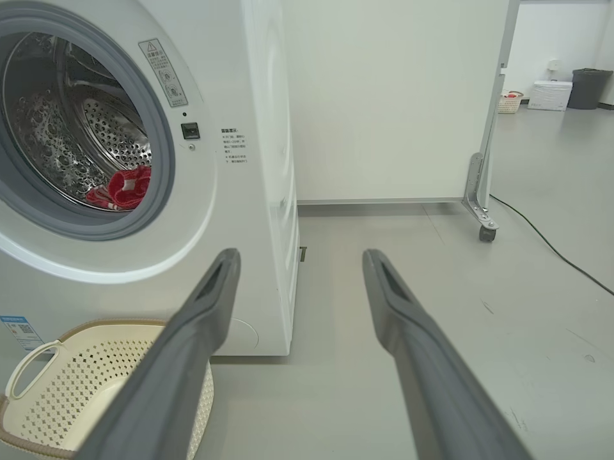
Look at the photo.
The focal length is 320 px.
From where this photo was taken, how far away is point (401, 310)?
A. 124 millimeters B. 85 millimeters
B. 85 millimeters
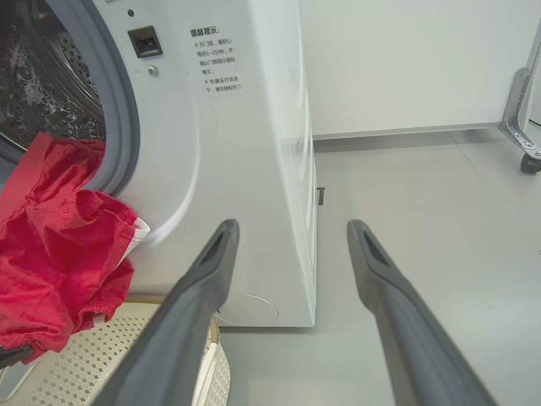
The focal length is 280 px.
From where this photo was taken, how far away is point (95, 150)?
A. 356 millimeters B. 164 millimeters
A. 356 millimeters
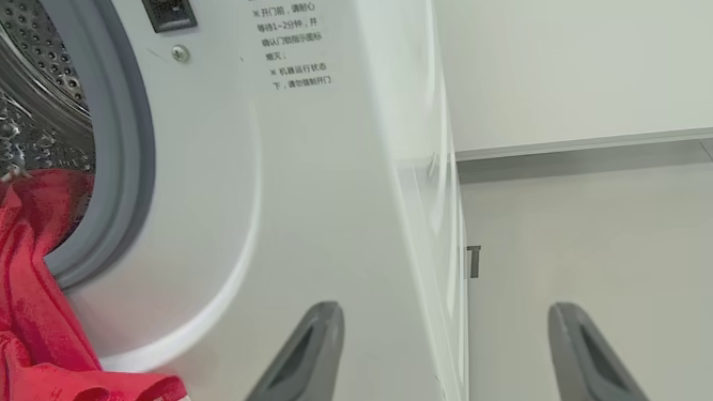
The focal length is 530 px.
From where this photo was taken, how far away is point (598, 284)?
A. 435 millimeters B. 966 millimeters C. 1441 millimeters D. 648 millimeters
D. 648 millimeters
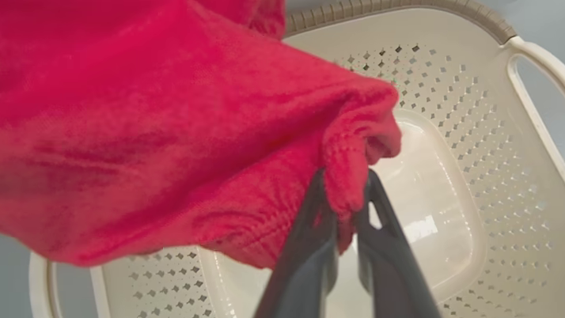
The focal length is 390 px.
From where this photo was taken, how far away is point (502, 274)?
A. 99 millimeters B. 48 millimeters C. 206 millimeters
C. 206 millimeters
